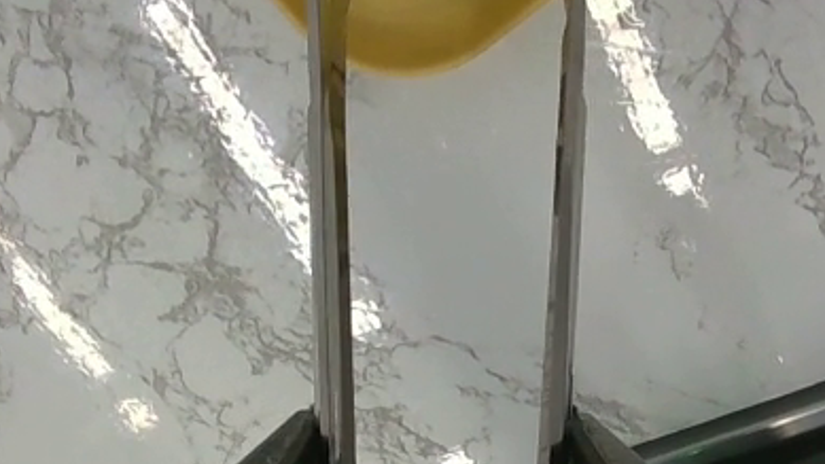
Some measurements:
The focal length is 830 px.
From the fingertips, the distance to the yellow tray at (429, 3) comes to 120 millimeters.
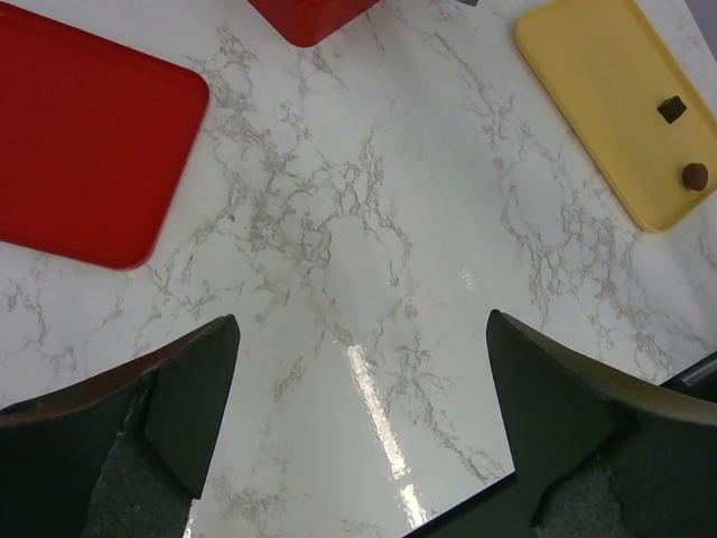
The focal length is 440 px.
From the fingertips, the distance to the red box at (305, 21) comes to 350 millimeters.
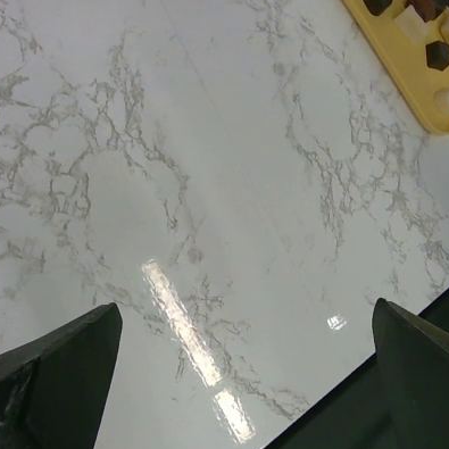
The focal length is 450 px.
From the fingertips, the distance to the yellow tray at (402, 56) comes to 447 millimeters.
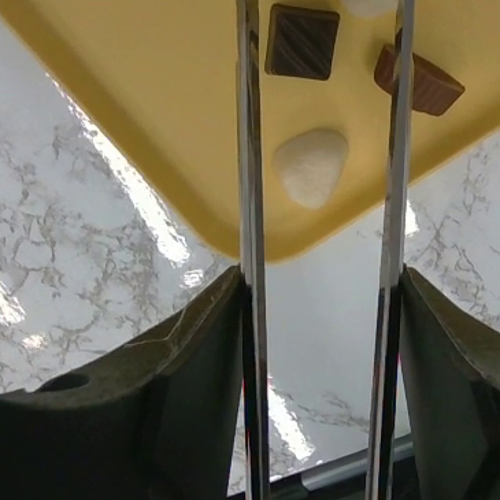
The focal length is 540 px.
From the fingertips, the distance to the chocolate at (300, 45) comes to 96 millimeters.
